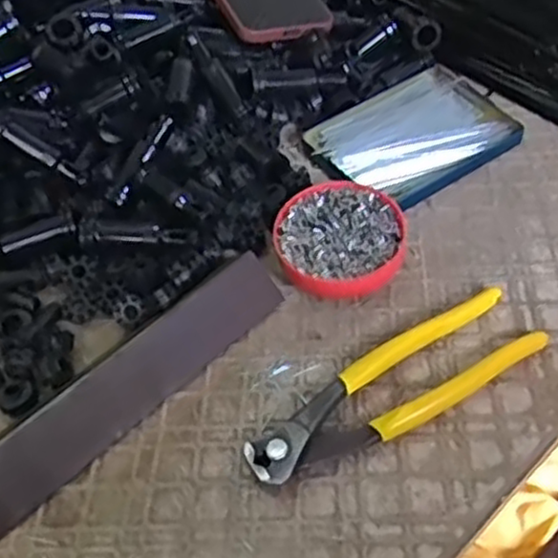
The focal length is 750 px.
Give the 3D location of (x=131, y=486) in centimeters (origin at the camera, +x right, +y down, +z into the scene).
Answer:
(-7.0, 10.0, 37.6)

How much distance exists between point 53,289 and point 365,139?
229mm

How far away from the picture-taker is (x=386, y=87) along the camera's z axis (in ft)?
1.800

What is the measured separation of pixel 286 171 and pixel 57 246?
0.490ft

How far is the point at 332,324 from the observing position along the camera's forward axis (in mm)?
426

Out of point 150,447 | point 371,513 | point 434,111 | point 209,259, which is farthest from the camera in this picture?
point 434,111

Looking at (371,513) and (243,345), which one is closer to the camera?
(371,513)

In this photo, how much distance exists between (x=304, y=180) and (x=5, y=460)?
0.791 ft

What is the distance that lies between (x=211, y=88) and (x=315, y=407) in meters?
0.262

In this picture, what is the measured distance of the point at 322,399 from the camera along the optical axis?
0.381 m

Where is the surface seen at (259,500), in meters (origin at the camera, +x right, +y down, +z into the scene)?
(-0.009, 0.104, 0.363)

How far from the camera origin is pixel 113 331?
0.440 metres

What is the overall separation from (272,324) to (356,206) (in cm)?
8.9

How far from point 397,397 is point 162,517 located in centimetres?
12.8

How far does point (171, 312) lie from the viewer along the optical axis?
0.419 metres

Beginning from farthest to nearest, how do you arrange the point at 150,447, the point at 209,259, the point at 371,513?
the point at 209,259 → the point at 150,447 → the point at 371,513

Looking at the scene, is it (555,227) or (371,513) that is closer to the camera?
(371,513)

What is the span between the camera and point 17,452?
37.2 cm

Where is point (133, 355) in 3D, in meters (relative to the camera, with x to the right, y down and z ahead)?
(-0.075, 0.039, 0.401)

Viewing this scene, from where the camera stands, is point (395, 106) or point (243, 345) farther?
point (395, 106)

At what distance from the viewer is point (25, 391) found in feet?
1.348

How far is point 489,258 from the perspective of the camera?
17.57 inches

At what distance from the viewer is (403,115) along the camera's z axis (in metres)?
0.537
